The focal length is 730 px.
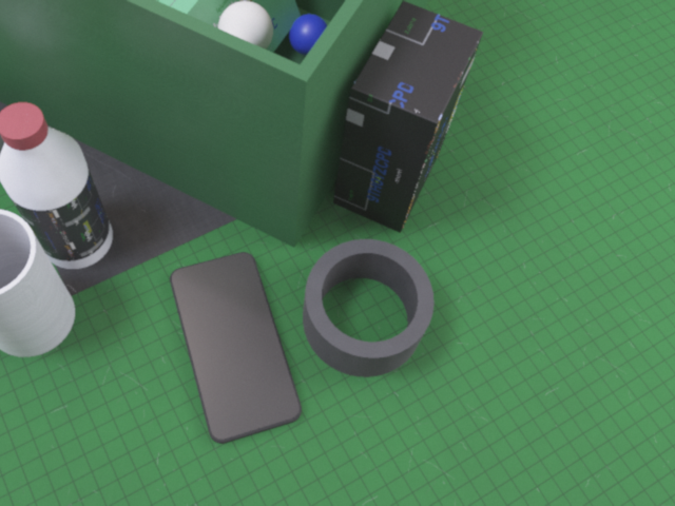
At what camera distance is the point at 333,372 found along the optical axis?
0.59 meters

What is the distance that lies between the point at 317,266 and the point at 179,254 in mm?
130

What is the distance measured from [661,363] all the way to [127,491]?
1.456 ft

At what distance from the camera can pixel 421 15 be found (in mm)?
558

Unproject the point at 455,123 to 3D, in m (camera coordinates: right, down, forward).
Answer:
(0.115, -0.126, 0.717)

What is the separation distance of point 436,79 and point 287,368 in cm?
25.0

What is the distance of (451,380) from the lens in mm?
597

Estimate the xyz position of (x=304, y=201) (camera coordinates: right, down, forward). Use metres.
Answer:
(-0.027, -0.042, 0.592)

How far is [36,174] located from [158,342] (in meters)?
0.17

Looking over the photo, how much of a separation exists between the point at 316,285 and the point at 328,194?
4.87 inches

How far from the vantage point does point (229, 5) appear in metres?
0.63

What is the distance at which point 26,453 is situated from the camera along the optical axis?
542mm

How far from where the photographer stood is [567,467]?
57.3 centimetres

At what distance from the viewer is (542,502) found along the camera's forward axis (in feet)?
1.83

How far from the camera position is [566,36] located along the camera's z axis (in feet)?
2.57

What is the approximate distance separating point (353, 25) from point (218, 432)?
31.2 cm

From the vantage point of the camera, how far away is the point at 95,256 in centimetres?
61.0

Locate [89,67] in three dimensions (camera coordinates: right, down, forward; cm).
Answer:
(-19.0, -14.1, 55.4)
